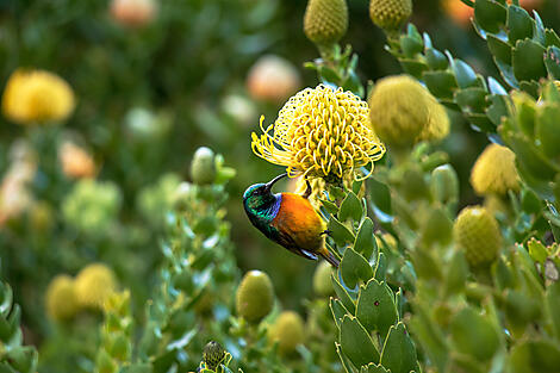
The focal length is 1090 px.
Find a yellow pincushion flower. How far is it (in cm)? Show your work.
Position in the image: (321, 135)
Endpoints: (253, 140), (374, 132)
Size in the image = √((374 - 253)² + (140 - 132)²) = 121 px
True size ≈ 9.6 cm
Distance from the camera = focal length · true size / size in the image = 1090 · 9.6 / 121 = 86.5 cm
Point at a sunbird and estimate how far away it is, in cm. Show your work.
Position in the image: (287, 219)
Endpoints: (248, 187), (337, 260)
Size in the image = √((337 - 248)² + (260 - 187)²) = 115 px
True size ≈ 9.5 cm
Distance from the camera = focal length · true size / size in the image = 1090 · 9.5 / 115 = 90.0 cm
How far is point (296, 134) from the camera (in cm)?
86.6
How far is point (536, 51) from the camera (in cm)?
88.3
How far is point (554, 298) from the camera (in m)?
0.649
